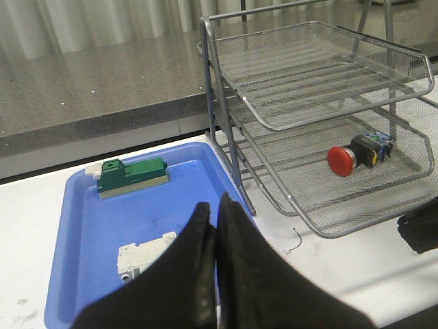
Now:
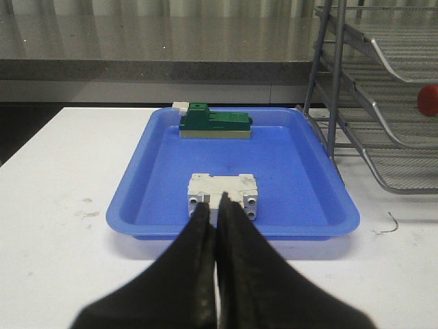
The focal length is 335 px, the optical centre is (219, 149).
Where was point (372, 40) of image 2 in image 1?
[243, 98]
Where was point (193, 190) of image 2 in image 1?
[122, 267]
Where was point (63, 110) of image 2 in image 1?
out of view
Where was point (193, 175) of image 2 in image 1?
[120, 249]
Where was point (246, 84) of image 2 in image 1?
[153, 124]
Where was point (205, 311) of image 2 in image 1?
on the gripper
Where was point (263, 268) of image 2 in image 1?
on the gripper
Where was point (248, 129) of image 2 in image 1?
[165, 173]
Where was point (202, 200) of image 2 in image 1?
[133, 275]
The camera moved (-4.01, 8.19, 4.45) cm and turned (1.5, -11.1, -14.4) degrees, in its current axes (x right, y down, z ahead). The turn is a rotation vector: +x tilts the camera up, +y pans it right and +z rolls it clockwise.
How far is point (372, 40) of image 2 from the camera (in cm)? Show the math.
Same point in image 1: (243, 98)
Lens distortion: small
Corrected for the turn = (243, 98) rotated by (-1.5, 11.1, 14.4) degrees = (321, 121)
Disparity in y = 121 - 40 = 81 px
Pixels from centre = 121 - 149 = -28 px
Depth = (focal length × move down - pixels from centre × move ahead) / disparity = (335 × 8.19 - (-28) × 4.45) / 81 = (2743.65 - (-124.6)) / 81 = 2868.25 / 81 = 35.4 cm
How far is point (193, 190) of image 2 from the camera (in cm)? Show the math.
Same point in image 1: (122, 267)
Lens distortion: small
Corrected for the turn = (122, 267) rotated by (-1.5, 11.1, 14.4) degrees = (162, 252)
Disparity in y = 252 - 190 = 62 px
Pixels from centre = 252 - 149 = 103 px
Depth = (focal length × move down - pixels from centre × move ahead) / disparity = (335 × 8.19 - 103 × 4.45) / 62 = (2743.65 - 458.35) / 62 = 2285.3 / 62 = 36.9 cm
